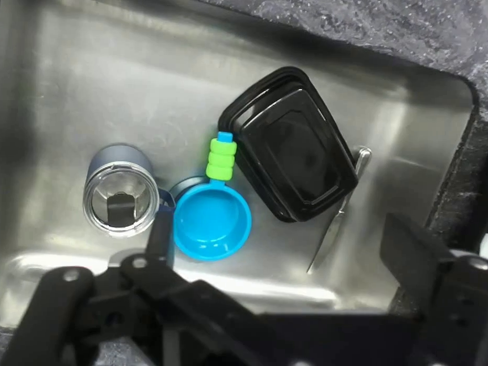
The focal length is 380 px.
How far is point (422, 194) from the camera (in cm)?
54.1
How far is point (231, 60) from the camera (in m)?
0.517
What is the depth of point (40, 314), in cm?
9.1
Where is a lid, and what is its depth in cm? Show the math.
Pixel: (122, 198)
Edge pixels: (84, 198), (159, 198)
Span in the image = 159 − 84 = 75 px
Physical span ≈ 8.5 cm
Distance from the camera = focal length × physical span / span in the image = 380 × 8.5 / 75 = 43.1 cm
